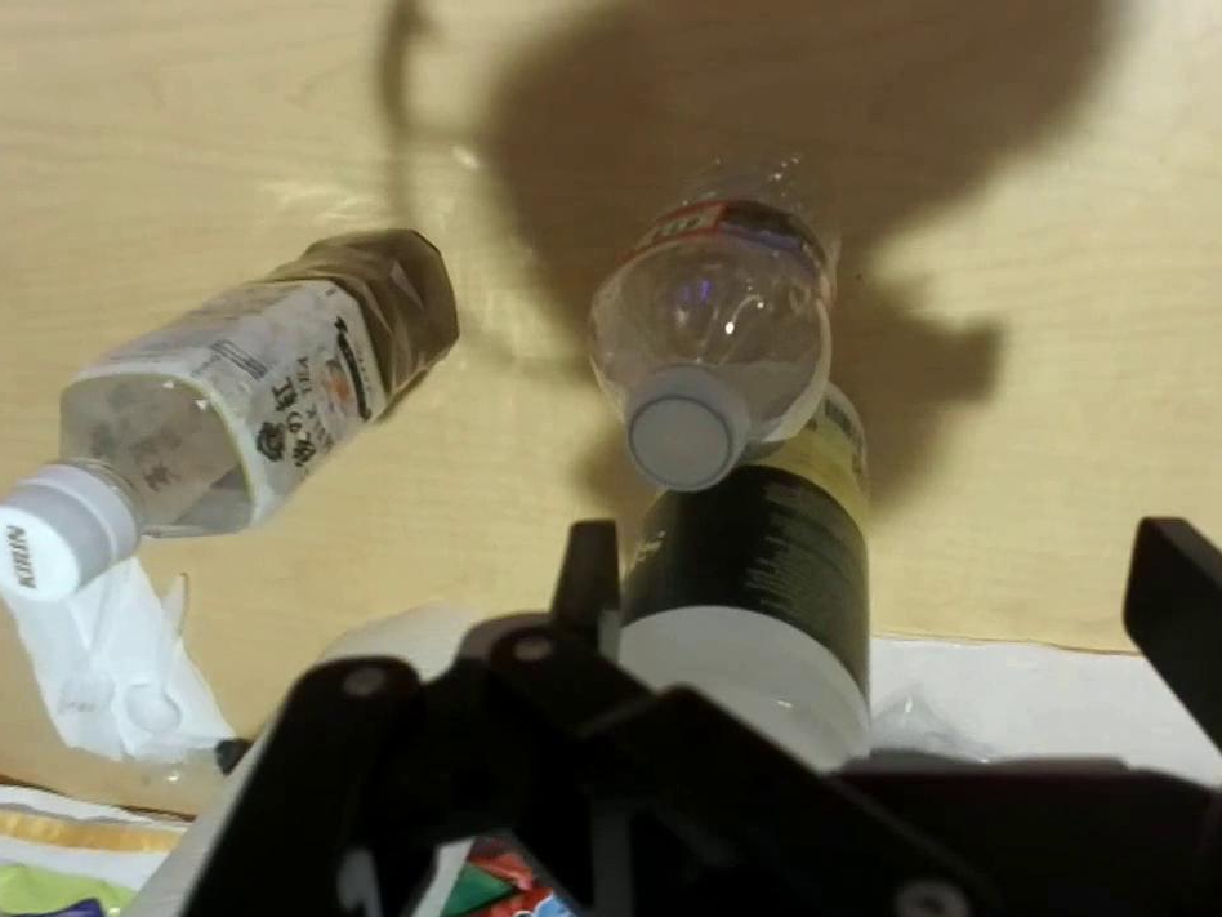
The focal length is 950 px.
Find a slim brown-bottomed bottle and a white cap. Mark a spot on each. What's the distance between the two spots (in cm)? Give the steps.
Slim brown-bottomed bottle: at (208, 414), depth ~ 27.5 cm
White cap: at (58, 533), depth ~ 23.8 cm
Offset across the image ~ 3.7 cm
Depth offset = 27.5 - 23.8 = 3.7 cm
Straight-line distance = sqrt(offset across the image**2 + depth offset**2) = sqrt(3.7**2 + 3.7**2) = 5.2 cm
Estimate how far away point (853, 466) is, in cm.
37.1
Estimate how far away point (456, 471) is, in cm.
47.3
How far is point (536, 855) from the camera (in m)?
0.111
